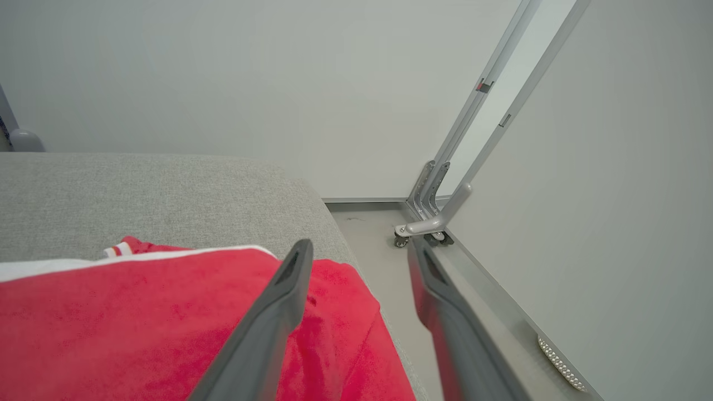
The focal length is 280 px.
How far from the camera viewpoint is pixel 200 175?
1.056 feet

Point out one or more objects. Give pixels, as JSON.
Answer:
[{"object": "floor", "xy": [379, 244]}, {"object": "garment", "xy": [140, 323]}]

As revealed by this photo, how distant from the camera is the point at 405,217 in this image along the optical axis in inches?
38.12

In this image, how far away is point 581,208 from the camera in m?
0.49

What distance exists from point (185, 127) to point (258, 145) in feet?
0.48

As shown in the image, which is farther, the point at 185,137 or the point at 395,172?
the point at 395,172

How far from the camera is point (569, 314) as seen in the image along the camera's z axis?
51.6 cm

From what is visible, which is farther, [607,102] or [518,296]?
[518,296]

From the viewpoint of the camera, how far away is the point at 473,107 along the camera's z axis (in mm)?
728

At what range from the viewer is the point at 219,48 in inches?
19.04

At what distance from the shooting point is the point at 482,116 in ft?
2.46

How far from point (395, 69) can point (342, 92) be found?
0.13 metres

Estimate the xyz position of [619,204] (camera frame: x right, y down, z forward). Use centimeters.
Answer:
(43.5, -2.9, 44.0)

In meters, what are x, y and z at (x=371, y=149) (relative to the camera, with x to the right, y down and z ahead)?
(0.044, -0.198, 0.750)

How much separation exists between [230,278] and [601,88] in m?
0.62

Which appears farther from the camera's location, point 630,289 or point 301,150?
point 301,150

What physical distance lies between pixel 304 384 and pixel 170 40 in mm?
570

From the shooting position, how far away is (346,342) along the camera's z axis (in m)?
0.18
